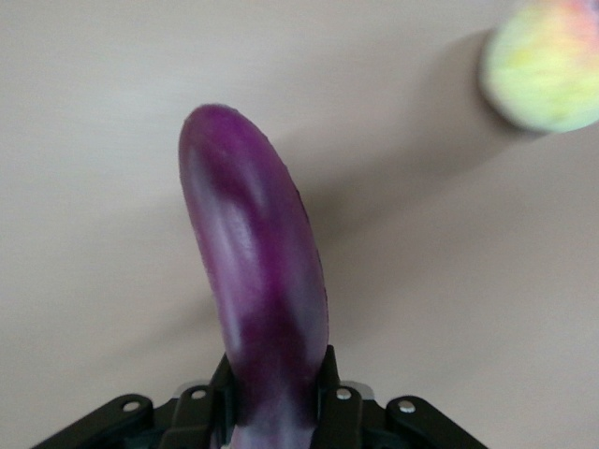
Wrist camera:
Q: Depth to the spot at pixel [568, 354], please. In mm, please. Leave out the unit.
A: 302
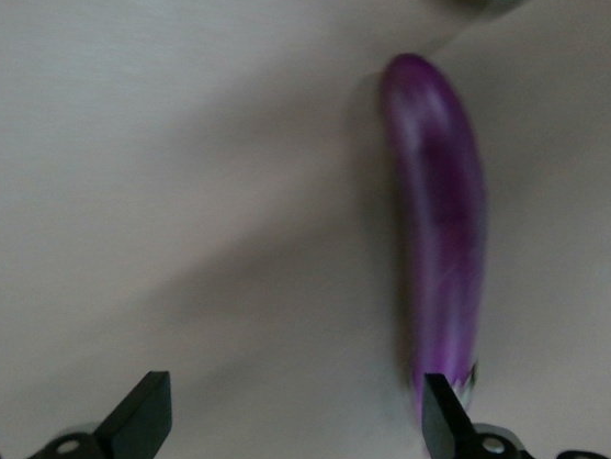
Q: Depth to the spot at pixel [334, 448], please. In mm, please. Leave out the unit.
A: 291
